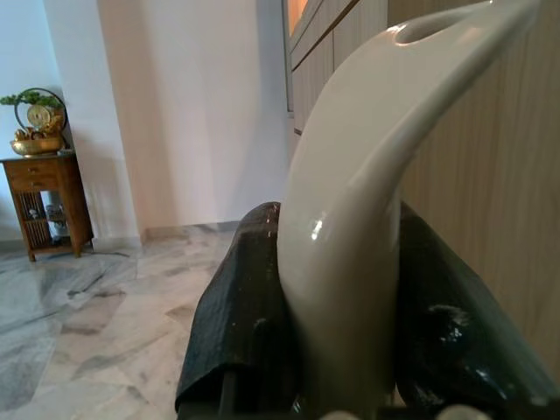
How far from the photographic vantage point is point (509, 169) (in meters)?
0.599

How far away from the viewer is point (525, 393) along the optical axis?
0.252 feet

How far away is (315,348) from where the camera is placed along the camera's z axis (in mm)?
63

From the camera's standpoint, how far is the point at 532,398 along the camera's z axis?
7.6 cm

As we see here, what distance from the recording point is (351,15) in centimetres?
76.7

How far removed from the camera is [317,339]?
2.47 inches

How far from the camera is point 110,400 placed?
113.7 centimetres

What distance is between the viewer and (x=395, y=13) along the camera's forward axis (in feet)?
1.823

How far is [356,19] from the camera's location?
729 millimetres
